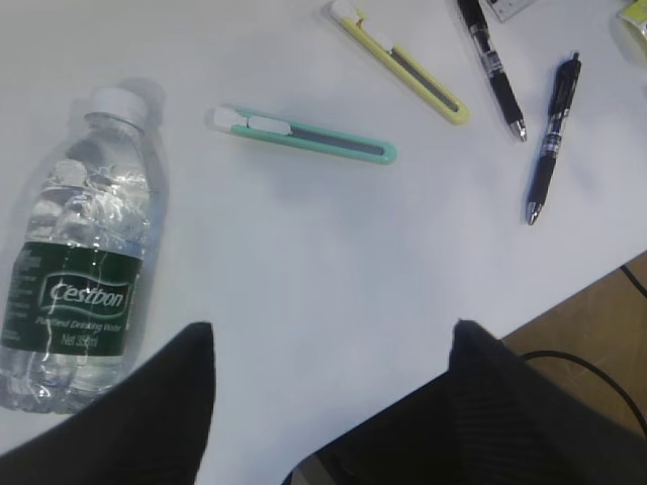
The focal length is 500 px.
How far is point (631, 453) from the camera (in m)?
0.068
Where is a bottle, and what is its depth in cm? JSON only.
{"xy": [77, 265], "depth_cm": 25.4}
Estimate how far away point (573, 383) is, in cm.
116.6
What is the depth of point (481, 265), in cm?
35.9
